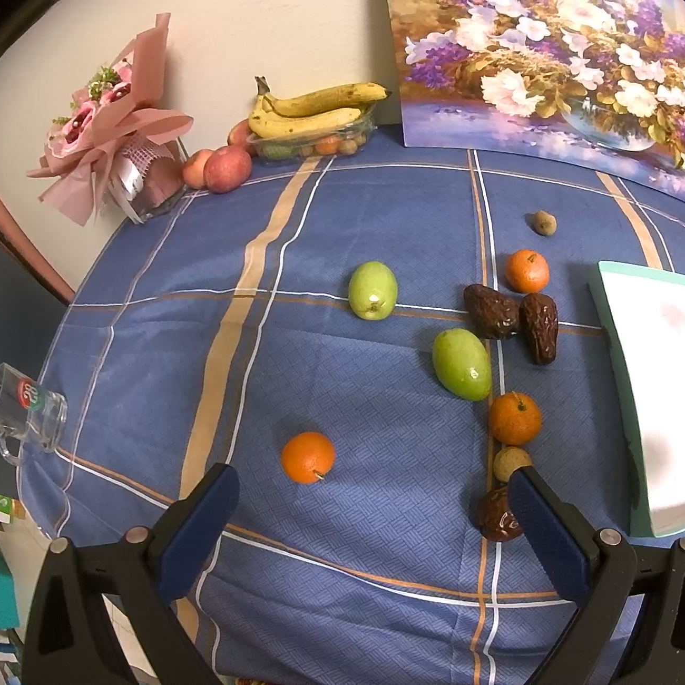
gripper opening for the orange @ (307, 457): 0.036 m
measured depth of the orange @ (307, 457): 0.189 m
